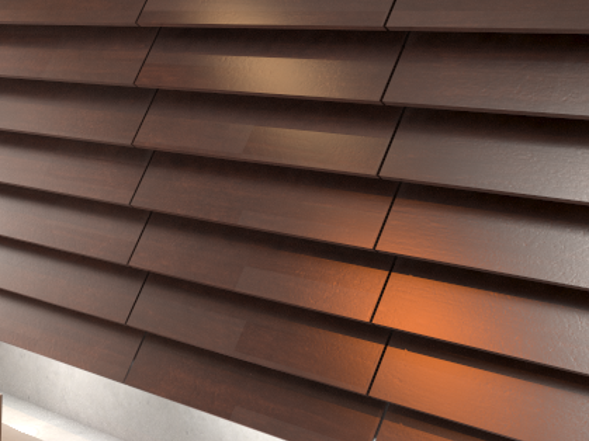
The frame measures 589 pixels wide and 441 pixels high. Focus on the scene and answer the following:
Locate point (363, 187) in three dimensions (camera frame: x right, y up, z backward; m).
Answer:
(0.18, 0.09, -3.34)

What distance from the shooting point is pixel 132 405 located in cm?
422

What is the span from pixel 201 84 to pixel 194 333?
0.74 m

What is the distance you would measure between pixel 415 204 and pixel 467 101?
34 centimetres

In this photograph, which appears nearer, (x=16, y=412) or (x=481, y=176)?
(x=481, y=176)

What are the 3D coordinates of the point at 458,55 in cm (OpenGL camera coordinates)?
(40, 41, -309)

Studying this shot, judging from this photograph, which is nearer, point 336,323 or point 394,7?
point 394,7

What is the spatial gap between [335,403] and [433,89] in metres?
0.92

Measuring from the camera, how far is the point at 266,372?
11.9 feet

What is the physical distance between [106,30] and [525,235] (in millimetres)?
1719

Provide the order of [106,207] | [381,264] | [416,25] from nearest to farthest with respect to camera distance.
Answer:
[416,25] < [381,264] < [106,207]

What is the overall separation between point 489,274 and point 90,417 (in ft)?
6.01

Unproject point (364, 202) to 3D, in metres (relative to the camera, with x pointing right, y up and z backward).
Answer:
(0.18, 0.05, -3.31)

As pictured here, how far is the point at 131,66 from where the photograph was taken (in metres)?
3.88

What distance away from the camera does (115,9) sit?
12.8 feet

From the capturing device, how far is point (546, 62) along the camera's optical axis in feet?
9.58

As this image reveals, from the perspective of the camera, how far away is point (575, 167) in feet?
9.39

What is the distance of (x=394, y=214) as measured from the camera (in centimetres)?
324

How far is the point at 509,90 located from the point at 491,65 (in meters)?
0.10

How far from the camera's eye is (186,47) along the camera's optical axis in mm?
3761

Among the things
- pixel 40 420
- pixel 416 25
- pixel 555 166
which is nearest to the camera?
pixel 555 166

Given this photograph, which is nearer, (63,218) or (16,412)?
(63,218)

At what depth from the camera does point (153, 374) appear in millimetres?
3898
